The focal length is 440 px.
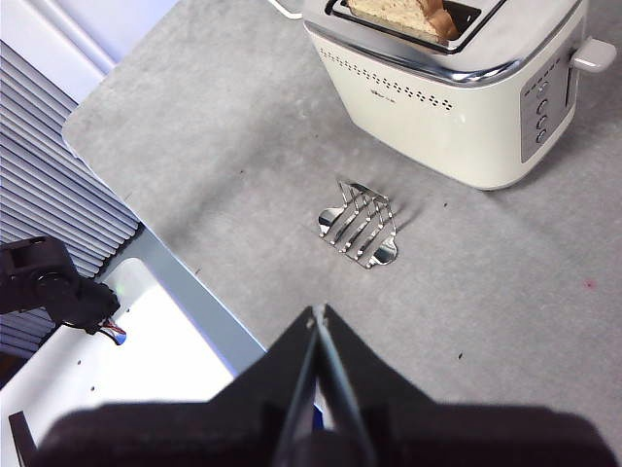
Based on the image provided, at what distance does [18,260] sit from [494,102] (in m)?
0.50

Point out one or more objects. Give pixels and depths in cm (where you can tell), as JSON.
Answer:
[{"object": "rack", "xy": [360, 227], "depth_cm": 51.8}, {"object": "toaster", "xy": [457, 108], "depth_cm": 36.3}, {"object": "bread", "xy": [403, 13]}]

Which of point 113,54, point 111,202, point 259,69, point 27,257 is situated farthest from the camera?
point 111,202

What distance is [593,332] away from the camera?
0.38 metres

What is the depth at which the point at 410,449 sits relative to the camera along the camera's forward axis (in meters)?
0.05

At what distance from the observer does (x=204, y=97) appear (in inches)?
29.45

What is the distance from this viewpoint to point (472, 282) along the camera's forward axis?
0.44m

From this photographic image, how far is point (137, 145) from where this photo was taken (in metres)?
0.76

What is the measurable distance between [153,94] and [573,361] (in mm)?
769

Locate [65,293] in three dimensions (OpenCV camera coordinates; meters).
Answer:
(-0.293, 0.071, 0.511)

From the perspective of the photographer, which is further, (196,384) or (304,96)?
(304,96)

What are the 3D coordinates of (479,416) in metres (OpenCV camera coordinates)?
(0.020, 0.024, 0.056)

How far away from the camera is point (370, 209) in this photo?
52.3 cm

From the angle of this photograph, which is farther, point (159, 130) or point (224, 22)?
point (224, 22)

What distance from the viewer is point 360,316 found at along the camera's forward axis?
47.0cm

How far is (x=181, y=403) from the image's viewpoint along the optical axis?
0.192 ft

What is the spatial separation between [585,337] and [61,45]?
1.46 metres

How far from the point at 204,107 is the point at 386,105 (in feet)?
1.31
